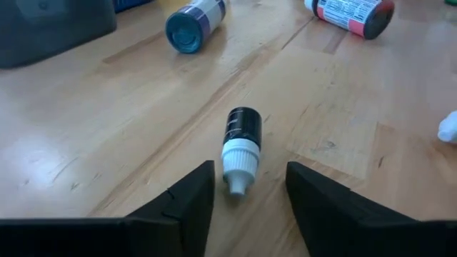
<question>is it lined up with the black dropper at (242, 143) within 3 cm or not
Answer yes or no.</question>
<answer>Yes</answer>
